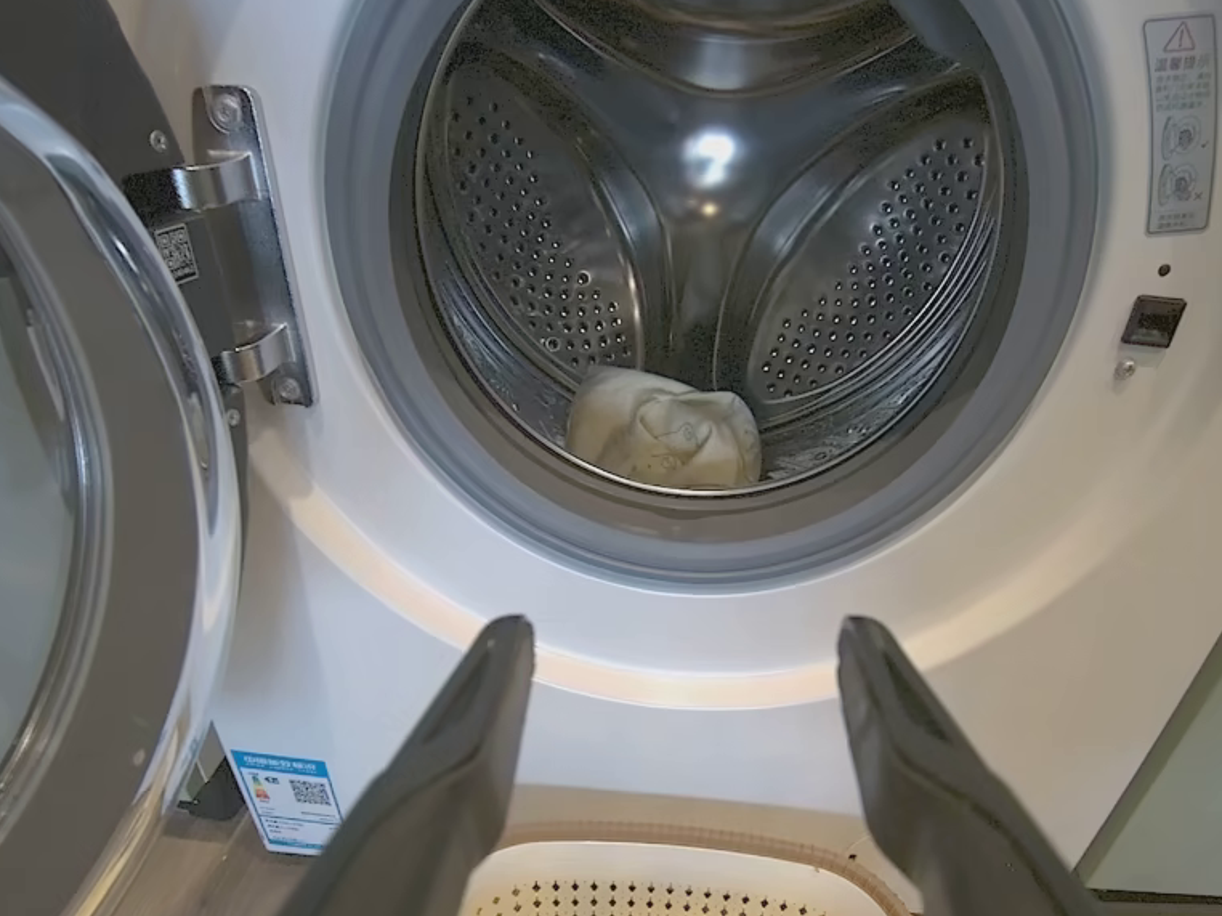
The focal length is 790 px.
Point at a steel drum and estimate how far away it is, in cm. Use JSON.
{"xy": [709, 209], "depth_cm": 66.6}
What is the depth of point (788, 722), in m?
0.47
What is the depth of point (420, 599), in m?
0.44
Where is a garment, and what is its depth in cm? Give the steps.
Position in the image: (661, 432)
Edge pixels: (569, 410), (763, 456)
Apparent size = √((763 - 569)² + (456 - 410)²) = 199 px
Actual size ≈ 14.3 cm
Depth = focal length · actual size / apparent size = 790 · 14.3 / 199 = 56.8 cm
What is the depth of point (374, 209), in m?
0.33
